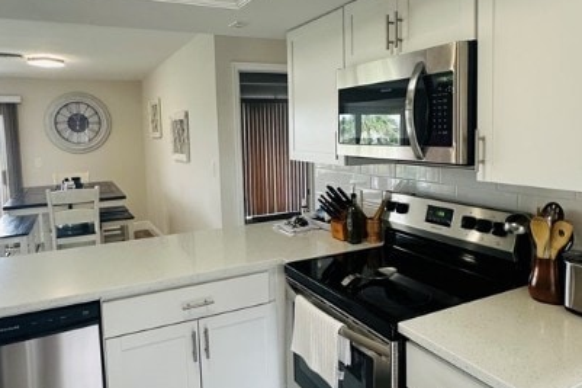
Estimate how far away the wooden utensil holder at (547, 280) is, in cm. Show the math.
Endpoints: (545, 258), (545, 304)
Physical size ≈ 15.4 cm
Size in pixels = 304 - 258 = 46 px
Focal length ≈ 450 px
Distance = focal length · physical size / size in pixels = 450 · 15.4 / 46 = 150.7 cm
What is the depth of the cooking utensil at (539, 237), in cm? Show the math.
Endpoints: (539, 215), (539, 258)
Physical size ≈ 14.4 cm
Size in pixels = 258 - 215 = 43 px
Distance = focal length · physical size / size in pixels = 450 · 14.4 / 43 = 150.7 cm
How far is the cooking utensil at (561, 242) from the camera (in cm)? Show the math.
Endpoints: (559, 219), (555, 260)
Physical size ≈ 13.4 cm
Size in pixels = √((559 - 555)² + (260 - 219)²) = 41 px
Distance = focal length · physical size / size in pixels = 450 · 13.4 / 41 = 147.1 cm
